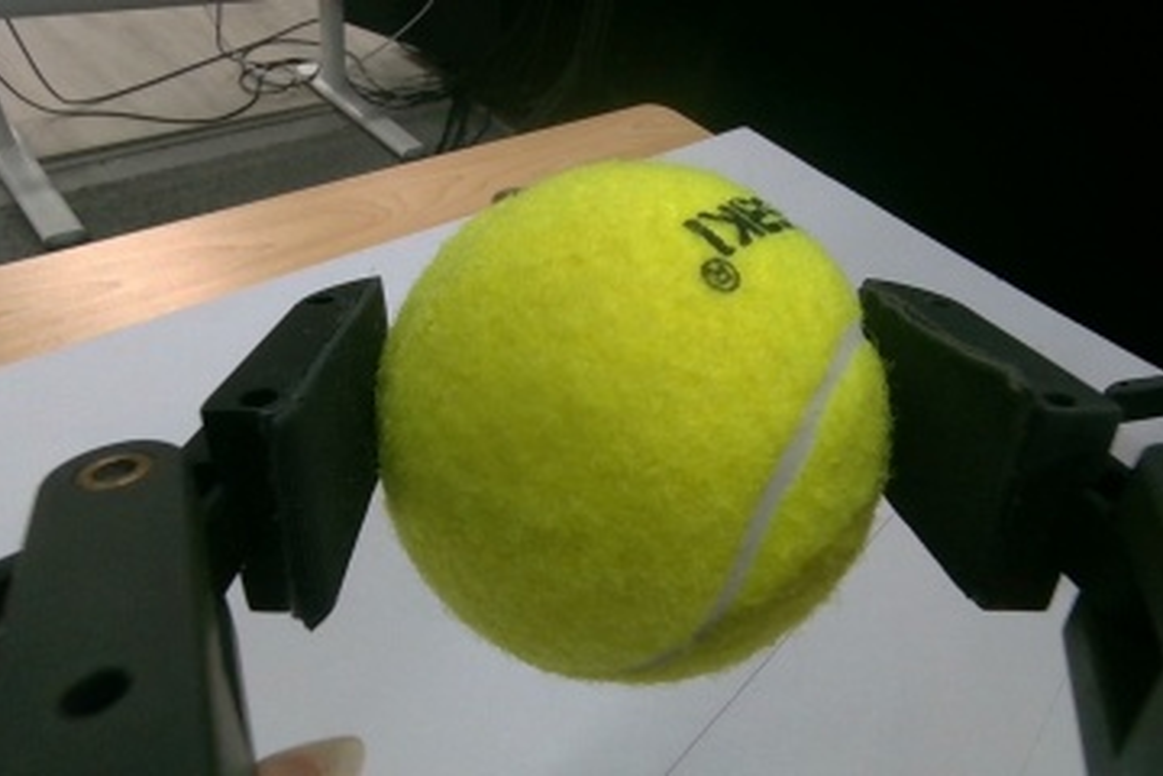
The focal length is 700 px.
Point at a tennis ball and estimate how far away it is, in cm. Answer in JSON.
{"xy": [634, 399], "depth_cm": 7.6}
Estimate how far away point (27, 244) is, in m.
1.314
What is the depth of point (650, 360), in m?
0.077
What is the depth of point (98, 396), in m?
0.300
